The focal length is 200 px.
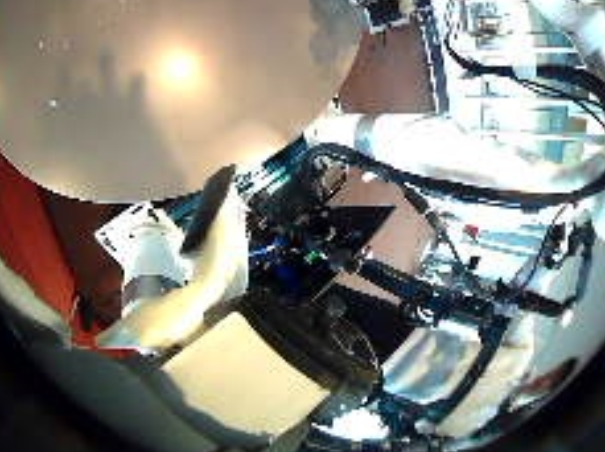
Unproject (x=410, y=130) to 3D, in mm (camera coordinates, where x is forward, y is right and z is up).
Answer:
(264, 173, 133)

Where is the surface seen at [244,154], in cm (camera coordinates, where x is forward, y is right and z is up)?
(28.8, -9.0, 10.2)

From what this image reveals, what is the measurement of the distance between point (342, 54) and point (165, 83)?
1.117 feet

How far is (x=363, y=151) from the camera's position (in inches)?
13.58

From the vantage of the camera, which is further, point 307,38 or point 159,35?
point 307,38

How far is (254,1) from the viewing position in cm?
16.1

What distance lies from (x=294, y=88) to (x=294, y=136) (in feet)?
0.276

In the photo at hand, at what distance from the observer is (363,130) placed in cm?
32.5

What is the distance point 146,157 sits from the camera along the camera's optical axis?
0.701 feet

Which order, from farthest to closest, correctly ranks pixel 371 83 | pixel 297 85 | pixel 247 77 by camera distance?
pixel 371 83 → pixel 297 85 → pixel 247 77

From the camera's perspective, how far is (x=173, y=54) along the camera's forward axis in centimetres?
15.9

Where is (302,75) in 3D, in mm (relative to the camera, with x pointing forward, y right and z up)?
(273, -2, 249)

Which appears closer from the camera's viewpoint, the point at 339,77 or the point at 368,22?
the point at 368,22

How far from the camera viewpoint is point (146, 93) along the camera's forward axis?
0.172 metres

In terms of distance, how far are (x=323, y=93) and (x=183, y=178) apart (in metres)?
0.284

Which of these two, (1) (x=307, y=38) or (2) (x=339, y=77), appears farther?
(2) (x=339, y=77)

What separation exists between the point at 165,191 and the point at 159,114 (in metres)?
0.104

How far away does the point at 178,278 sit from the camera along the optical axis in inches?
11.51

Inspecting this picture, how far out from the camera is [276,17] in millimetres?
192

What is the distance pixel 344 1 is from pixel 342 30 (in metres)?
0.080

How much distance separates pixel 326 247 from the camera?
299mm

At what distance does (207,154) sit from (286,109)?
14.8cm

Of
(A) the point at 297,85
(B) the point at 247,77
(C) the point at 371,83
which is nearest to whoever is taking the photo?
(B) the point at 247,77
